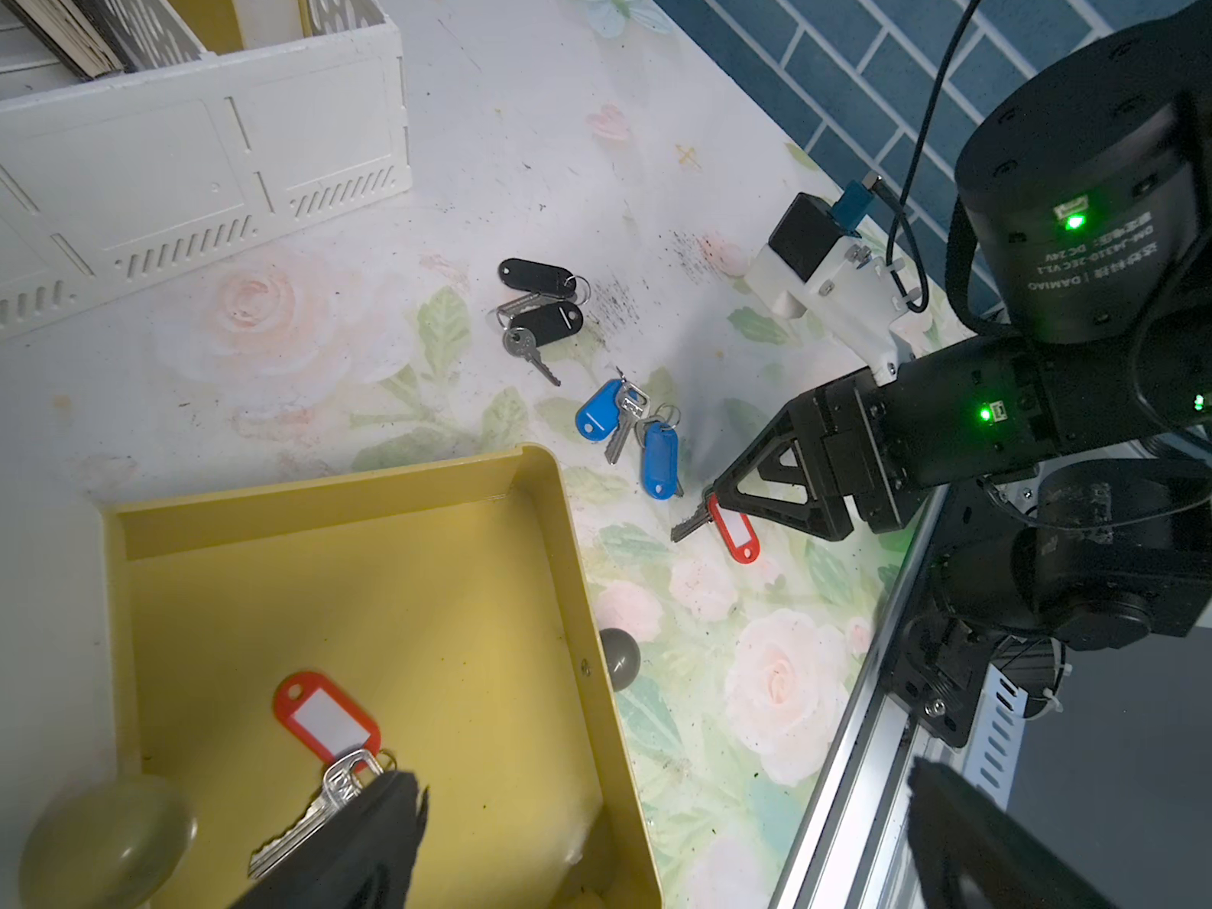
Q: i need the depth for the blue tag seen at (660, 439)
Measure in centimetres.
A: about 32.5 centimetres
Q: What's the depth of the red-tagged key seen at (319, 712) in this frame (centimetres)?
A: about 22.3 centimetres
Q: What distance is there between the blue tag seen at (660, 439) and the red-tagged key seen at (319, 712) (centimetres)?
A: about 21.5 centimetres
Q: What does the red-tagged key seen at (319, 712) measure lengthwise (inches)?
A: about 1.7 inches
